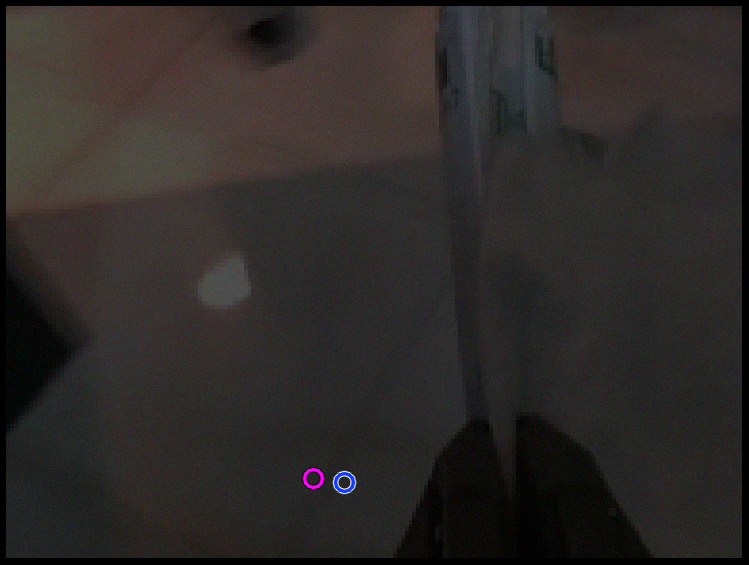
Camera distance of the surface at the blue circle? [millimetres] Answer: 806
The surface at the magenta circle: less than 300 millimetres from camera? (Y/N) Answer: N
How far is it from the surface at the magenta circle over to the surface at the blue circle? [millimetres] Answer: 33
